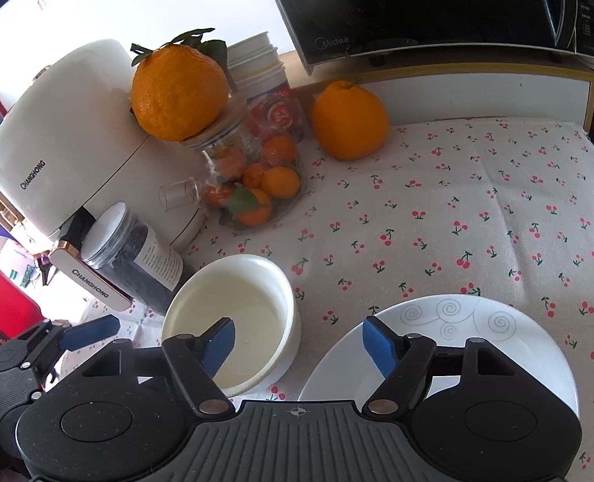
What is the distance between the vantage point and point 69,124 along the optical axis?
0.208 m

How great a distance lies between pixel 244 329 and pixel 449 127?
0.352 m

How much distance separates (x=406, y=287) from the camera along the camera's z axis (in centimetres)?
22.4

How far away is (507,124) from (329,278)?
1.090ft

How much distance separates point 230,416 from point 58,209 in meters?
0.323

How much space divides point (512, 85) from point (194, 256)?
0.501 metres

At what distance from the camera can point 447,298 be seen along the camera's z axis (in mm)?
161

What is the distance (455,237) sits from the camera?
0.233 metres

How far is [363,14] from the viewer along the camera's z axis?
0.788ft

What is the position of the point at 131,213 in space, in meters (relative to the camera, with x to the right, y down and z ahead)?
(-0.157, -0.027, 0.242)

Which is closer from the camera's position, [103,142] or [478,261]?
[478,261]

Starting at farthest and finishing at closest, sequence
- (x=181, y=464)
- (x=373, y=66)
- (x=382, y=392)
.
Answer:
(x=373, y=66) → (x=382, y=392) → (x=181, y=464)

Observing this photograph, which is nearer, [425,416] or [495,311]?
[425,416]

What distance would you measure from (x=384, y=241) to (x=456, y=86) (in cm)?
26.5

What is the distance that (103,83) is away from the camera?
0.747ft

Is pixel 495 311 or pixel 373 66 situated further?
pixel 373 66

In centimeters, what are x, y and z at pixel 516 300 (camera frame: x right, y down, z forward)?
(17.3, 4.5, 17.6)

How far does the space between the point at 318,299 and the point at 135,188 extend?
22.1cm

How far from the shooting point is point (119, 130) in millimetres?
248

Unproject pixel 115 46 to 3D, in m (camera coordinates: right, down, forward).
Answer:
(-0.226, -0.246, 0.245)

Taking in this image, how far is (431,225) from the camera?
251 millimetres

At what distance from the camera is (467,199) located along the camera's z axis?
0.252m

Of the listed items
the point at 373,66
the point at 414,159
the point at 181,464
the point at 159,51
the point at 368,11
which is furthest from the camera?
the point at 373,66
